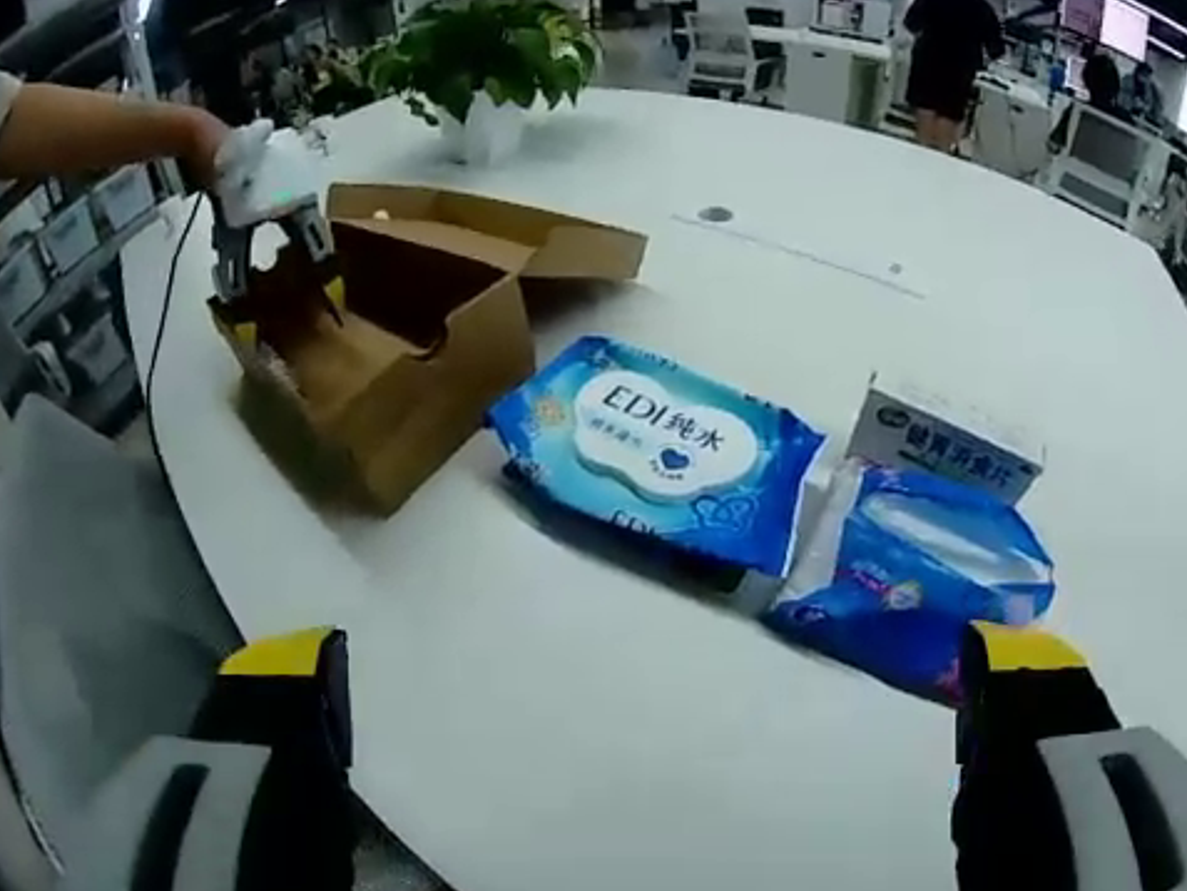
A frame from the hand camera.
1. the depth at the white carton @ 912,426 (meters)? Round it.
0.27
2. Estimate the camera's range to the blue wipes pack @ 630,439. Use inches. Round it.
11
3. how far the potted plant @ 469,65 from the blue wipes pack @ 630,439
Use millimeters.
664
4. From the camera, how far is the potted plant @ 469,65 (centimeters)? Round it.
62
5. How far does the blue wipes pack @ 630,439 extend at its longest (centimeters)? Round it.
18
